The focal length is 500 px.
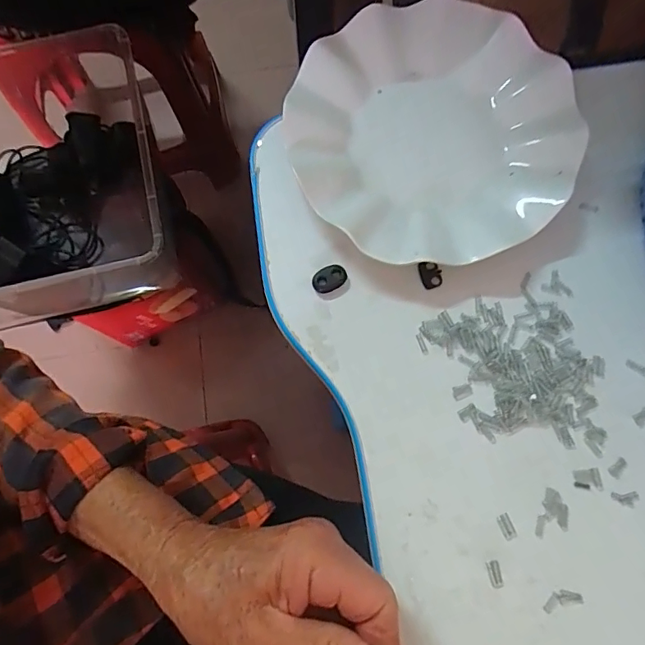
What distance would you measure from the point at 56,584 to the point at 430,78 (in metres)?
0.41

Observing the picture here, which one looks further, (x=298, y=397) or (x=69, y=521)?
(x=298, y=397)

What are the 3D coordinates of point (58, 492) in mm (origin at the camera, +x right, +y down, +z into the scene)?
(-144, 93, 271)

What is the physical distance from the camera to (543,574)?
26.5 centimetres

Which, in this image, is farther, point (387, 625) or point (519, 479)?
point (519, 479)

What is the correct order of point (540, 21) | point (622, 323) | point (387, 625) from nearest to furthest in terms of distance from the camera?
point (387, 625), point (622, 323), point (540, 21)

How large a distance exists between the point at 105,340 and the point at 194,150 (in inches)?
16.54

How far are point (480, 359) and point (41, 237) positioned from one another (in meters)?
0.60

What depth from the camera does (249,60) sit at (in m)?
1.19

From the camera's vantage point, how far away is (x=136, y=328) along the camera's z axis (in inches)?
34.65

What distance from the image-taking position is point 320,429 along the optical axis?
916 millimetres

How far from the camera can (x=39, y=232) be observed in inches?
25.82

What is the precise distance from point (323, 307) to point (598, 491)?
0.19 meters

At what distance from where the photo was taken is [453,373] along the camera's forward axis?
0.964 feet

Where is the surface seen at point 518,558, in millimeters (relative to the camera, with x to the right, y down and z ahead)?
(105, 127, 267)

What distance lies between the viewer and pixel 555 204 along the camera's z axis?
0.975 feet

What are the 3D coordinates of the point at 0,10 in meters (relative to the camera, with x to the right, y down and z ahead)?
(-0.372, -0.361, 0.575)

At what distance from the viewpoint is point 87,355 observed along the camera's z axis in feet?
3.31

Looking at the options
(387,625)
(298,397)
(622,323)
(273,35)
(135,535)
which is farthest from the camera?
(273,35)

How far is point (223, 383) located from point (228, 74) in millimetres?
766

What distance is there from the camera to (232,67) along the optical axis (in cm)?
119.9

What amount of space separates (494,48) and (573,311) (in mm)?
185
